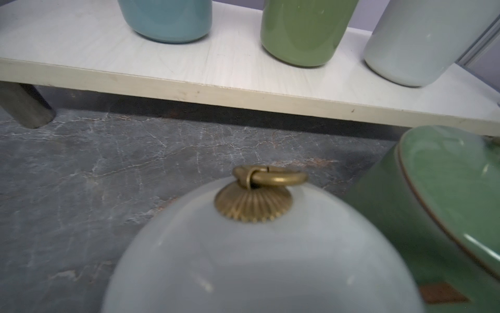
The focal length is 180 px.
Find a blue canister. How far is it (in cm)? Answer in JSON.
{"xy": [169, 21], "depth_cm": 13.5}
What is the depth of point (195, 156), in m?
0.161
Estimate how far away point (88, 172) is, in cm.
13.7
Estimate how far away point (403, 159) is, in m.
0.075
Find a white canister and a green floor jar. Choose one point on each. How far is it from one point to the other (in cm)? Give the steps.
White canister: pixel (424, 33), depth ~ 14.1 cm
Green floor jar: pixel (302, 28), depth ~ 13.5 cm
Offset across the image ~ 10.0 cm
Depth offset = 14.1 - 13.5 = 0.6 cm
Straight-line distance = sqrt(offset across the image**2 + depth offset**2) = sqrt(10.0**2 + 0.6**2) = 10.0 cm
